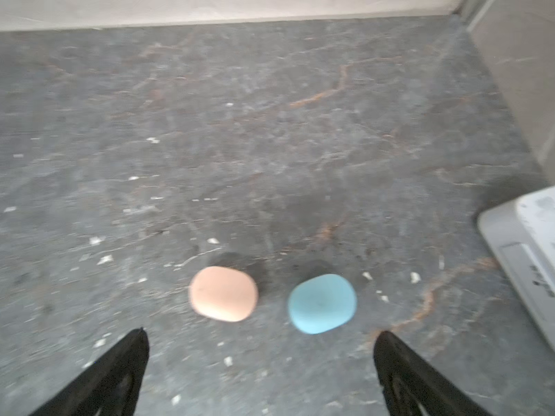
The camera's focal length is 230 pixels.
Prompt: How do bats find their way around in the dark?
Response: Most bats use echolocation, making high-pitched sounds and listening for the echoes.

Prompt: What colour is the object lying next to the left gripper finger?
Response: Peach

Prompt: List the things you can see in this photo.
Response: There is a peach rounded object, a light blue rounded object, part of a white object, small pale bits of debris, and two dark gripper fingers.

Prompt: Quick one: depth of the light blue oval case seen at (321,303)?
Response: about 20.5 cm

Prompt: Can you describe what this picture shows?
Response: Two small rounded objects, one peach and one light blue, lie side by side on a grey marbled surface scattered with pale bits, with two dark gripper fingers at the bottom and part of a white object at the right edge.

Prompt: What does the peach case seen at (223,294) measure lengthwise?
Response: about 6.3 cm

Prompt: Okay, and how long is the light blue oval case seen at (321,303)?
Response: about 6.2 cm

